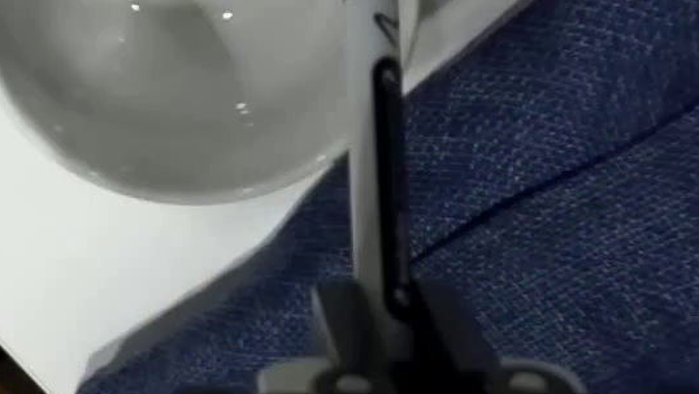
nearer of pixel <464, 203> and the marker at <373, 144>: The marker at <373, 144>.
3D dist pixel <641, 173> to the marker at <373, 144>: 22.9 centimeters.
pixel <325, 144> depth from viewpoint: 30.4 centimeters.
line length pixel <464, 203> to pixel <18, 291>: 20.4 centimeters.
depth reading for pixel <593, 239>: 38.1 centimeters.
